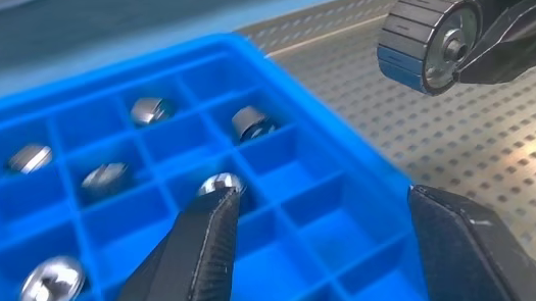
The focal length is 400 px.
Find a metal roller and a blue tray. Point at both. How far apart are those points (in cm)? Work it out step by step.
Metal roller: pixel (431, 29), depth ~ 13.2 cm
Blue tray: pixel (327, 246), depth ~ 24.3 cm
Gap across the image ~ 9.8 cm
Depth gap = 24.3 - 13.2 = 11.1 cm
Distance = sqrt(gap across the image**2 + depth gap**2) = sqrt(9.8**2 + 11.1**2) = 14.8 cm
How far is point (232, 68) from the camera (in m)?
0.347
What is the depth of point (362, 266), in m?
0.210
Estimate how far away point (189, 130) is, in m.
0.305
